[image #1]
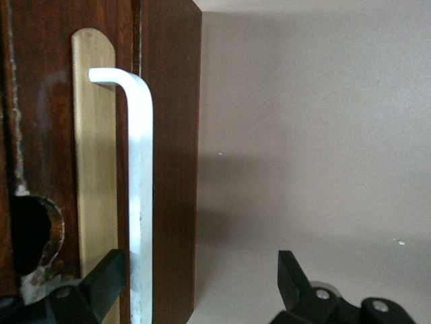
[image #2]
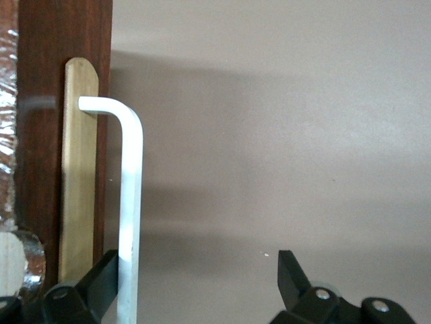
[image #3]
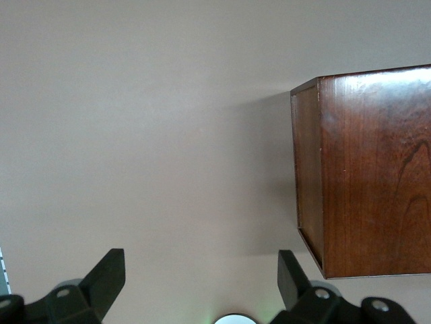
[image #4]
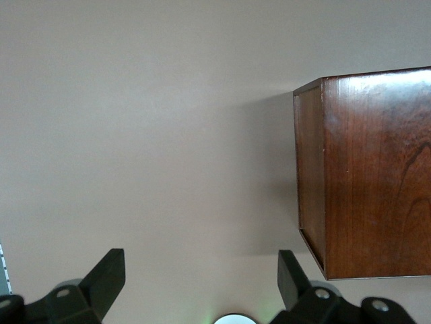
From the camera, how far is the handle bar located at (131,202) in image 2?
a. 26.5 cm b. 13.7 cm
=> b. 13.7 cm
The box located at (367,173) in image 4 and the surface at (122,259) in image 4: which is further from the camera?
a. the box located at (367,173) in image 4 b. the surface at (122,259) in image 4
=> a. the box located at (367,173) in image 4
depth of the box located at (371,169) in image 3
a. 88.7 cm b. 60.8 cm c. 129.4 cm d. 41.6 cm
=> d. 41.6 cm
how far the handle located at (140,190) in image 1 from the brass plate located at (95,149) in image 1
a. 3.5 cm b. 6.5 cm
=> a. 3.5 cm
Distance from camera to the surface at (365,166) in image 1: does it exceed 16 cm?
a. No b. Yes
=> b. Yes
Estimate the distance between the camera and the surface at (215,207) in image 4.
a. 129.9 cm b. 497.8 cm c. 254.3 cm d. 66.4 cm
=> d. 66.4 cm
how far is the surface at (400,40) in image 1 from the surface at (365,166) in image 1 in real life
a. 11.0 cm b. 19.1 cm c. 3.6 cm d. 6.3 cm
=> a. 11.0 cm
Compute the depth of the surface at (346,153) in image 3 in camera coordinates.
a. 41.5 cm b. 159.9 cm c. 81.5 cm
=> a. 41.5 cm
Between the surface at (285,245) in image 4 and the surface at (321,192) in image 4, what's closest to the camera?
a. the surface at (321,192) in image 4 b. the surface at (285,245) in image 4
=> a. the surface at (321,192) in image 4
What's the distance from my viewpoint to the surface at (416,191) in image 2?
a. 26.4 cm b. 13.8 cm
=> a. 26.4 cm
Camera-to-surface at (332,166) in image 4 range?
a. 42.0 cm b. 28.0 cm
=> a. 42.0 cm
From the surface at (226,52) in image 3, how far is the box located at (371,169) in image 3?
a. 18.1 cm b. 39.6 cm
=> b. 39.6 cm
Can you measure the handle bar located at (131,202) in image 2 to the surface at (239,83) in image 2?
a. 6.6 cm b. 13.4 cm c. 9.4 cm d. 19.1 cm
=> d. 19.1 cm
